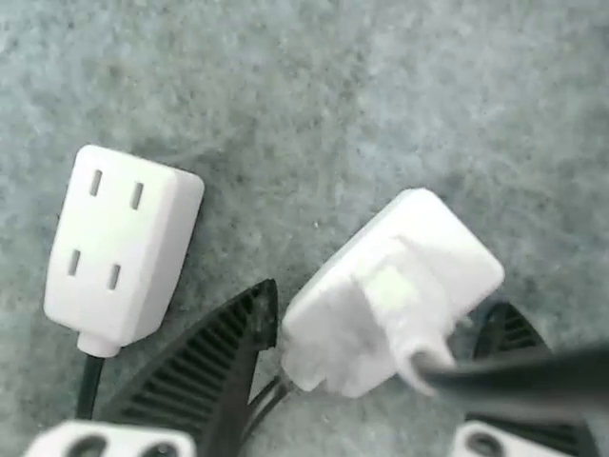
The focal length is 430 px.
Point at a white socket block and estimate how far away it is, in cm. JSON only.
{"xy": [119, 248], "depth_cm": 11.0}
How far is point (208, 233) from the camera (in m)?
0.124
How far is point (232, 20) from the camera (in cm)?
11.6
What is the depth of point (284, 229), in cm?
12.1
